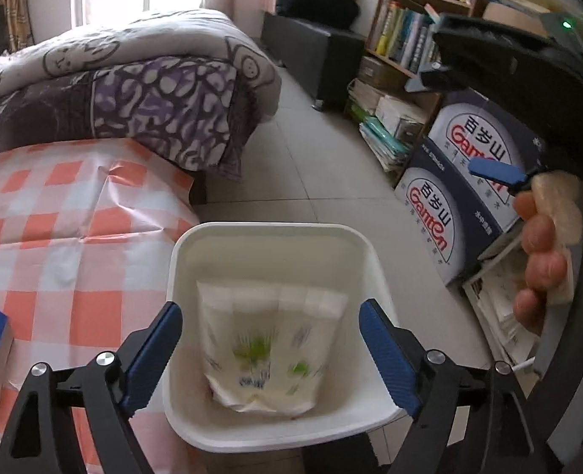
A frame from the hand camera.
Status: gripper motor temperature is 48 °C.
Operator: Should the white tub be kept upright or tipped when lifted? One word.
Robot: Upright
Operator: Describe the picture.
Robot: A black gripper is held over a white tub with a pale item inside, beside a checked cloth in a room with a tiled floor, books and boxes.
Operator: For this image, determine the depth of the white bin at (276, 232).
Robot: 11.5 inches
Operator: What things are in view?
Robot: A white plastic tub, a checked cloth, patterned bedding, books on a shelf, stacked dark boxes and black gripper parts are in view.
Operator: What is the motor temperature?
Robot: The gripper motor temperature is 48 °C.
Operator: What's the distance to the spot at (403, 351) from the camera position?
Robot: 3.0 inches
